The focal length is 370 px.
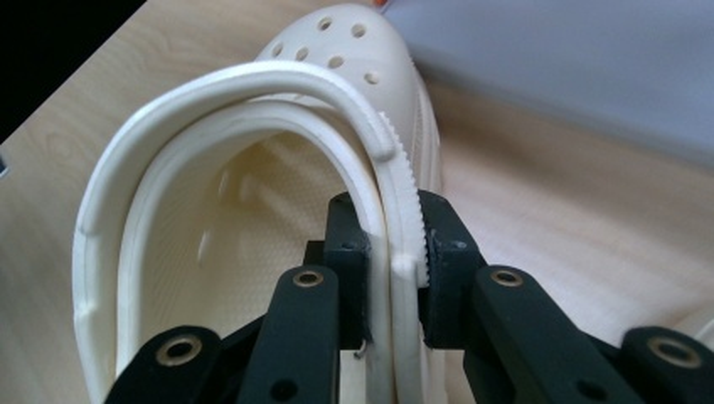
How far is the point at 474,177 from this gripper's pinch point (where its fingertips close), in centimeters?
9.1

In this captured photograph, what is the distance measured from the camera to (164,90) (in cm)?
29.0

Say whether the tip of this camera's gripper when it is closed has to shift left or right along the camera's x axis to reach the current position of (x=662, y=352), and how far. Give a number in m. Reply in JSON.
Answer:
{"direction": "right", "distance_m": 0.037}

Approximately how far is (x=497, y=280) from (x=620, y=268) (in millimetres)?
113

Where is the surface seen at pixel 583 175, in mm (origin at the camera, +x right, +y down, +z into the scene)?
(106, -12, 170)

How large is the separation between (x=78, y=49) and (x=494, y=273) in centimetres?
43.6

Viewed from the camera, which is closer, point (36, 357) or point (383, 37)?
point (383, 37)

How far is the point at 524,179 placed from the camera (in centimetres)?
17.7

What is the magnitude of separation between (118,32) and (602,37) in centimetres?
39.8

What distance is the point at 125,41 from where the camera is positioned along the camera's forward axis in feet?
1.113

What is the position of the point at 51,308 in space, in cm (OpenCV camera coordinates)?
(-19.2, 6.8, 22.9)

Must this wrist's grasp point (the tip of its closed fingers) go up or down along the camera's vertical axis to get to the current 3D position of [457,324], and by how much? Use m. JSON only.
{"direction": "down", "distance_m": 0.020}

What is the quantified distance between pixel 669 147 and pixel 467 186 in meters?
0.087

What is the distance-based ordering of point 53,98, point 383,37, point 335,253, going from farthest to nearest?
point 53,98 > point 383,37 > point 335,253

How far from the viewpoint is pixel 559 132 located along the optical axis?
0.599ft

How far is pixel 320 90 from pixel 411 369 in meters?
0.065

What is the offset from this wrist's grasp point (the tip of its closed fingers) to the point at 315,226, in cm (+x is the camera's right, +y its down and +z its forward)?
(-2.8, 0.5, 6.6)

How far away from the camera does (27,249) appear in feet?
0.845

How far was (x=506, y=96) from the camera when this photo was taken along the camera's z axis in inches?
7.64

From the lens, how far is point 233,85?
8.5 cm

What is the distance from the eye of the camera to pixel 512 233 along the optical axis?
0.168 metres

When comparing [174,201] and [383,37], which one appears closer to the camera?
[174,201]

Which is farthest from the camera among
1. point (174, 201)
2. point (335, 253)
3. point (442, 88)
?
point (442, 88)

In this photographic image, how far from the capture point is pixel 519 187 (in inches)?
6.94

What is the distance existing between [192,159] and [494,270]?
0.079 m

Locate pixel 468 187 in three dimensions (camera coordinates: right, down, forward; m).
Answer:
(0.057, -0.007, 0.184)

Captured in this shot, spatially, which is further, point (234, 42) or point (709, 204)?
point (234, 42)
